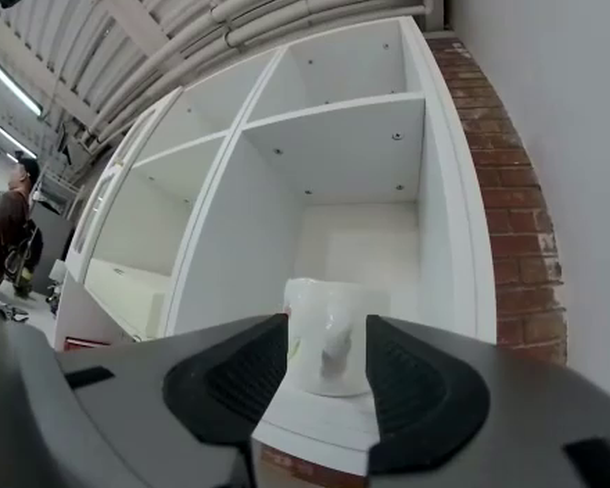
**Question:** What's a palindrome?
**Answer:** A word or phrase that reads the same forwards and backwards, like "level".

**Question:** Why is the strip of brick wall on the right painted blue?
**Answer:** It isn't blue, the bricks are reddish-brown.

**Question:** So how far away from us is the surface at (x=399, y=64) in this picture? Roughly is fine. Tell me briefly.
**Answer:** Approximately 351 mm.

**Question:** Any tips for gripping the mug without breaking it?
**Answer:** Close the fingers slowly with light force, since it looks like glazed ceramic and could chip or slip.

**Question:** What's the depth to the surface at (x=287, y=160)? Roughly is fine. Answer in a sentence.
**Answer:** The surface at (x=287, y=160) sits about 337 mm away.

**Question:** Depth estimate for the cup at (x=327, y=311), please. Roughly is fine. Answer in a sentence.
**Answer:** I'd say 153 mm.

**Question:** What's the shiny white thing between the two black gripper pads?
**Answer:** A white cup or mug

